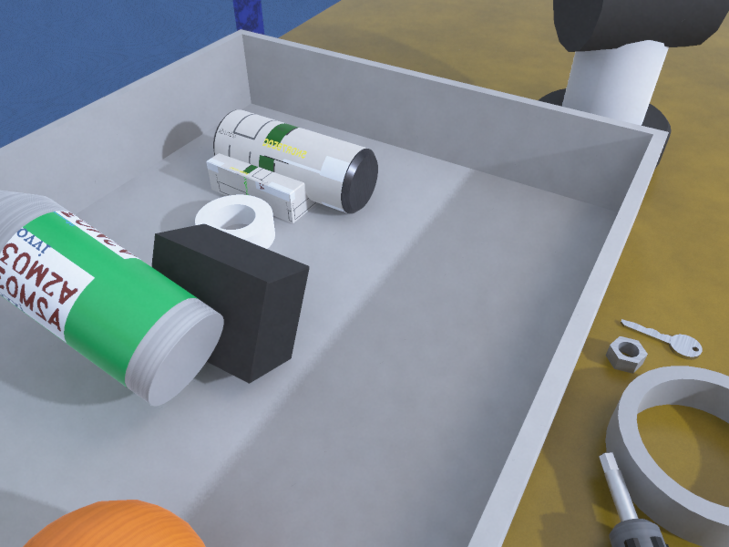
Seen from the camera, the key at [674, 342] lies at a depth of 38.1 centimetres.
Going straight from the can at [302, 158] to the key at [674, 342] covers 29.1 centimetres.
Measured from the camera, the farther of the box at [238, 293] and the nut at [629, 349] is the nut.
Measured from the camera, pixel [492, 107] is 48.7 centimetres away.
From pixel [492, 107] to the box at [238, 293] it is 28.0 centimetres.
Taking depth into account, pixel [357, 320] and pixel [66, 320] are 17.5 centimetres apart.
